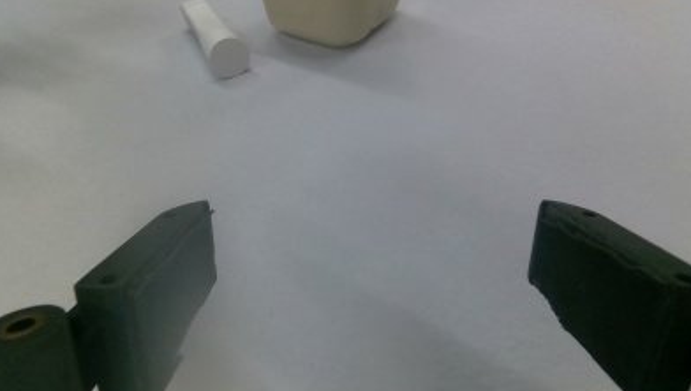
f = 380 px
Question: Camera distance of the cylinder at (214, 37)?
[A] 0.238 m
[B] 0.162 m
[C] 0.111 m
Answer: A

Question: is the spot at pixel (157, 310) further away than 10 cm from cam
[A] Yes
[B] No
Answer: B

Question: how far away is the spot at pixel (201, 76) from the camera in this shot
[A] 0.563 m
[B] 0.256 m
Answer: B

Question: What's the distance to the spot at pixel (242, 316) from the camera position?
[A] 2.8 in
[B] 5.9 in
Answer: B

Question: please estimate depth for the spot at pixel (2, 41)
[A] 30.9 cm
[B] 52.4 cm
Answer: A

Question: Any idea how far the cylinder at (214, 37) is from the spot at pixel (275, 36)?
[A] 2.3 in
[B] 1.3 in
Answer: A

